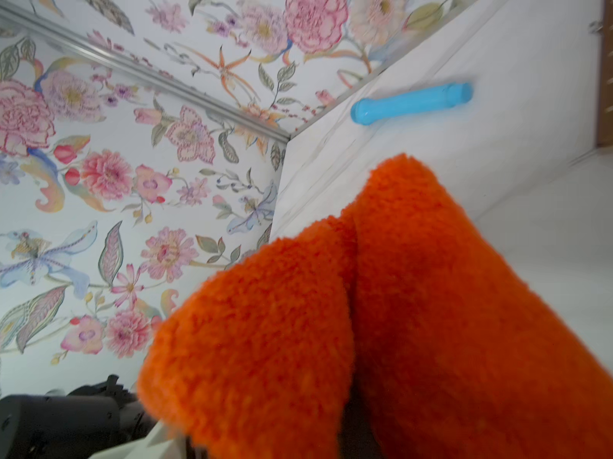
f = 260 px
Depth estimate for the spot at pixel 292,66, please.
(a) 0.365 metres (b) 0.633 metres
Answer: b
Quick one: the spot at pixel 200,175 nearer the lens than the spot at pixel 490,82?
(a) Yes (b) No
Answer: b
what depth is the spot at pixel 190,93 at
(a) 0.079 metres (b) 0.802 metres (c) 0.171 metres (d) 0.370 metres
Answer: b
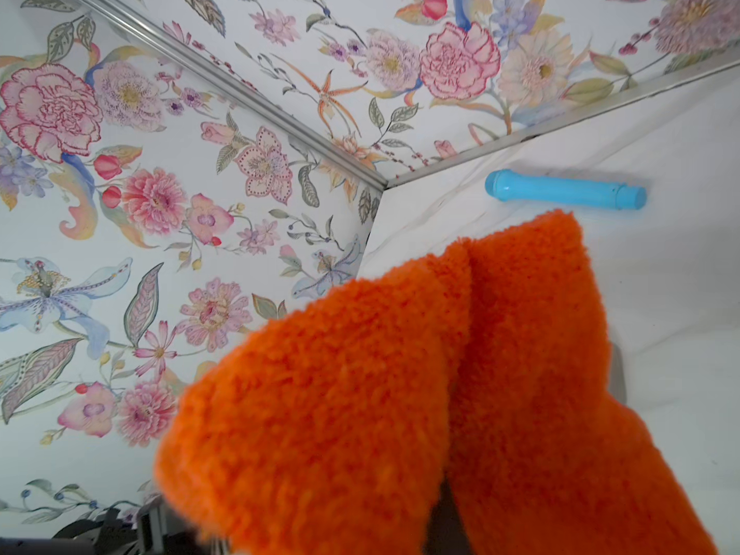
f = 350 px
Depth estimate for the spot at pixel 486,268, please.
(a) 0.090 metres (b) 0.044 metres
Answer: a
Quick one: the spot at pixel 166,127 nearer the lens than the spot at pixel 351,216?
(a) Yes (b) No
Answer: a
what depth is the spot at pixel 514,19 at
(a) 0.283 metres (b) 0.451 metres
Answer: b
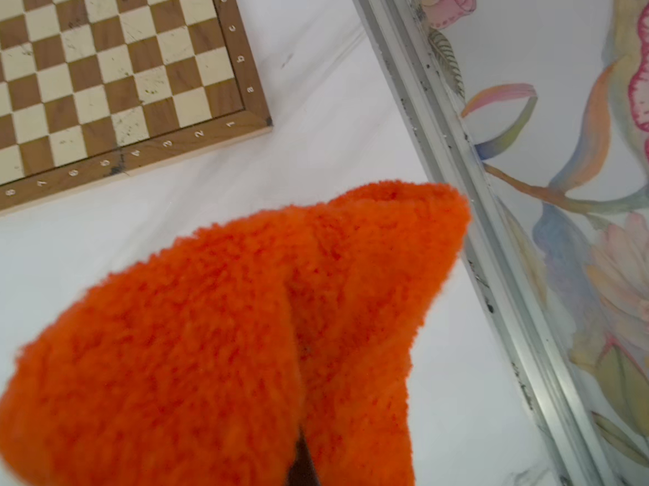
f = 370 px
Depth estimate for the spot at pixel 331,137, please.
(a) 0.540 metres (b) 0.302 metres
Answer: b
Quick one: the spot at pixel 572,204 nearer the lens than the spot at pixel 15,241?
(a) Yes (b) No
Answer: b
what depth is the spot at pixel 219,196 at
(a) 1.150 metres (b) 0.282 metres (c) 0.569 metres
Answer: b
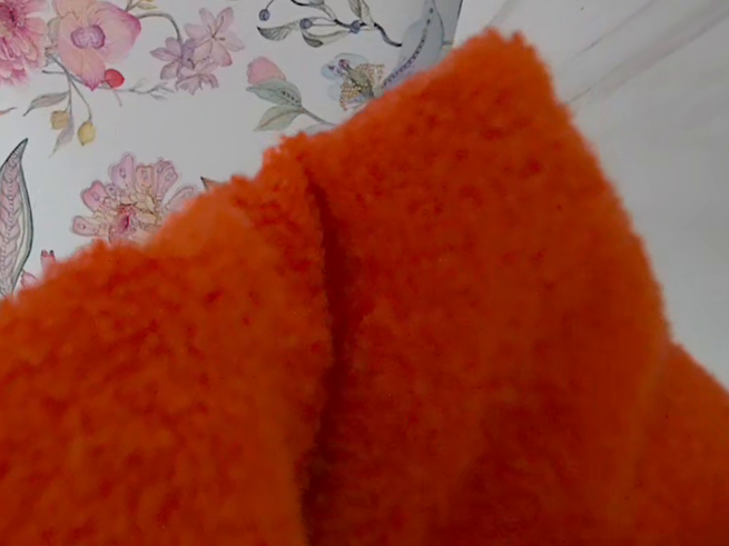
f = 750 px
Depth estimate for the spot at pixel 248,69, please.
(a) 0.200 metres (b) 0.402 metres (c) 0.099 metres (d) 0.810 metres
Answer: d
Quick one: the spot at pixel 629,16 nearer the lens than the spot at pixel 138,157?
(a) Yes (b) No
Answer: a
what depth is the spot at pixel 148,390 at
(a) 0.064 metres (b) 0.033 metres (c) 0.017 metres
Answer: a
